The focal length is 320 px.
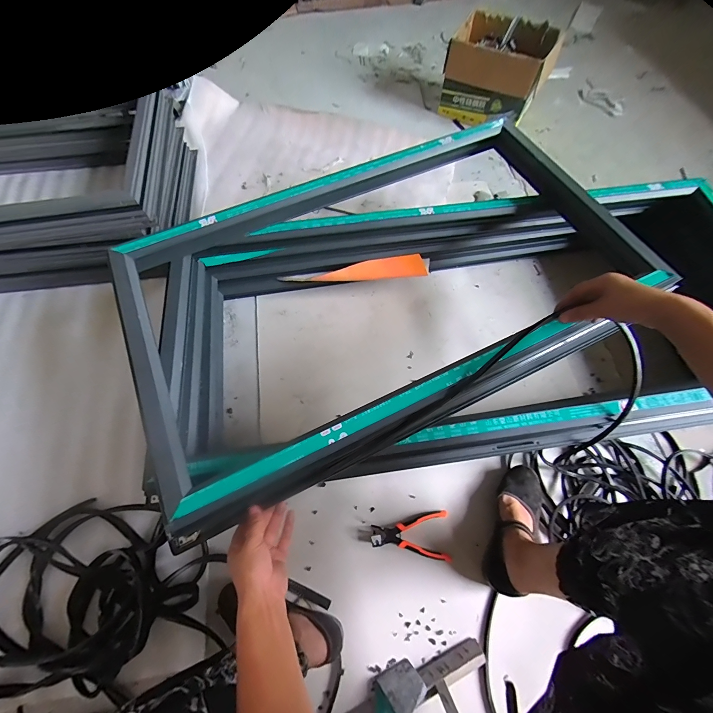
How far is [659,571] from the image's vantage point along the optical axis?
32.6 cm

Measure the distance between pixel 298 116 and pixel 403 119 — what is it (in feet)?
1.34

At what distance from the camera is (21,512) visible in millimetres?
722

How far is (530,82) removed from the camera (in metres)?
1.05

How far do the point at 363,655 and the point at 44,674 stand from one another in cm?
59.7

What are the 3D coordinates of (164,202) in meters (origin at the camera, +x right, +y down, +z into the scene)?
(-0.576, -0.462, 0.951)

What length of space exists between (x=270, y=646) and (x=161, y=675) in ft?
1.64

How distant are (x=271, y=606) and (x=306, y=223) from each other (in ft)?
2.24

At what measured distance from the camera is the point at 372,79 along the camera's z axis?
1.38 meters

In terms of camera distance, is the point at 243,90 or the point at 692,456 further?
the point at 243,90

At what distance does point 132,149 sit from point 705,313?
49.11 inches

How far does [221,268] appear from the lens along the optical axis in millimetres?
805

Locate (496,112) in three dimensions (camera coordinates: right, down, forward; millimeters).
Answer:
(528, -919, 1191)

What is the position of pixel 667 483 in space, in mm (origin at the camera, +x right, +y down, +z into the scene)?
(727, 298, 738)

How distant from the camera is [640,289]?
15.85 inches

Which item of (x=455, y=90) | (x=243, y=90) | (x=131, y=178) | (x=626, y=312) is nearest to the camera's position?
(x=626, y=312)

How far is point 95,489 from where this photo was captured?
2.409 ft

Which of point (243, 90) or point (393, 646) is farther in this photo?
point (243, 90)

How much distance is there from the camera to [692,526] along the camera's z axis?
1.058 feet

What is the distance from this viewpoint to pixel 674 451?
74.5 cm

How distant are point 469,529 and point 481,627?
170 millimetres

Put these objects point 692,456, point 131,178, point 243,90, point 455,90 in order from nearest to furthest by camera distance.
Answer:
point 692,456
point 131,178
point 455,90
point 243,90

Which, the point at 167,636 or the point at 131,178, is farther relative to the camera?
the point at 131,178
